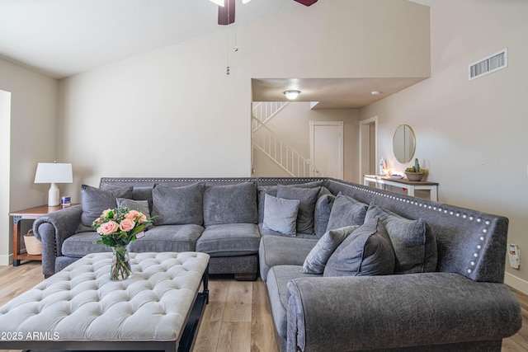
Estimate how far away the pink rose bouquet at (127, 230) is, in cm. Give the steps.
Opposite edges: (92, 223), (152, 222)
Real span ≈ 36.5 cm
Span in pixels = sqrt((152 - 92)^2 + (223 - 222)^2) = 60 px
Focal length ≈ 270 px
Depth = focal length * real span / span in pixels = 270 * 36.5 / 60 = 164.2 cm
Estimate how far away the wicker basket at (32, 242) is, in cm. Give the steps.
Opposite edges: (29, 229), (35, 255)
Real span ≈ 30.8 cm
Span in pixels = sqrt((35 - 29)^2 + (255 - 229)^2) = 27 px
Depth = focal length * real span / span in pixels = 270 * 30.8 / 27 = 308.0 cm
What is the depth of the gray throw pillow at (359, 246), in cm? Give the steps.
Opposite edges: (326, 264), (395, 264)
Real span ≈ 33.6 cm
Span in pixels = 395 - 326 = 69 px
Depth = focal length * real span / span in pixels = 270 * 33.6 / 69 = 131.5 cm
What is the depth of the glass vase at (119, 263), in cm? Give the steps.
Opposite edges: (121, 246), (121, 280)
Real span ≈ 21.3 cm
Span in pixels = 280 - 246 = 34 px
Depth = focal length * real span / span in pixels = 270 * 21.3 / 34 = 169.1 cm
